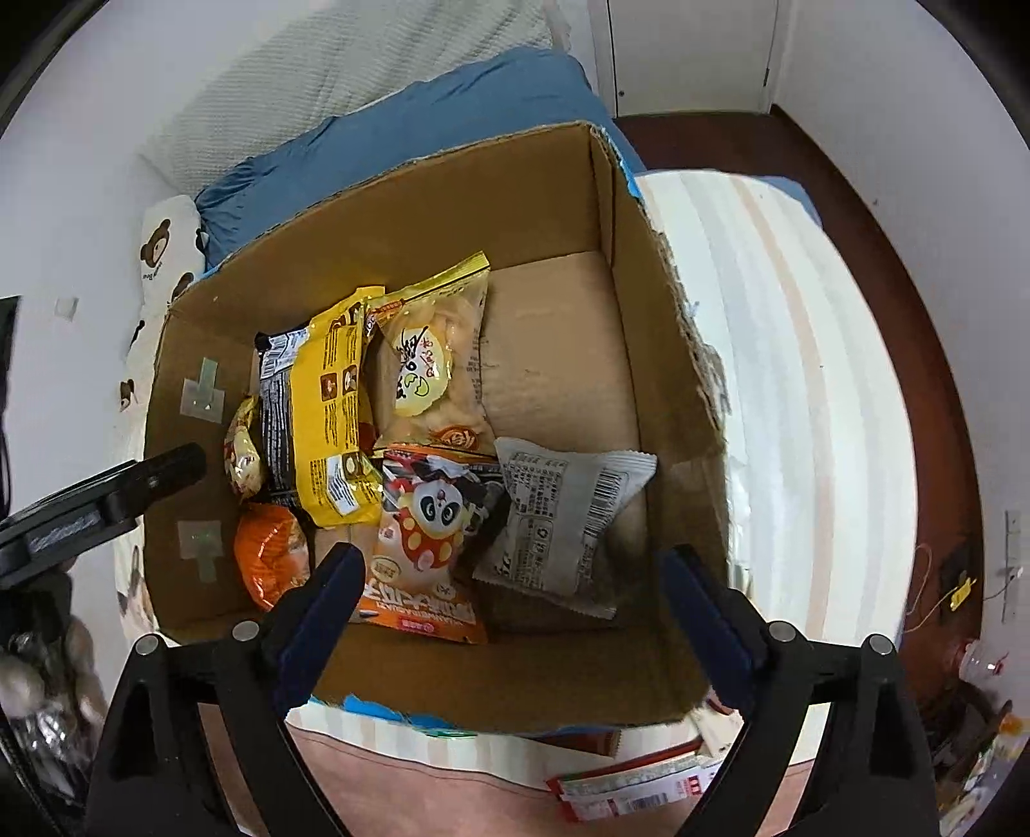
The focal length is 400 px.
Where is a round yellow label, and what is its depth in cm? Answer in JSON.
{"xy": [432, 374], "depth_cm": 21.0}
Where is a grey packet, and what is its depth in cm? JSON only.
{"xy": [567, 522], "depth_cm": 18.8}
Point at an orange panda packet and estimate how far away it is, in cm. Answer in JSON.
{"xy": [432, 535], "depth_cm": 20.9}
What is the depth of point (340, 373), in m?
0.24
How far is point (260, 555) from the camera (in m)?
0.22
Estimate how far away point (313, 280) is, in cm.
24.0
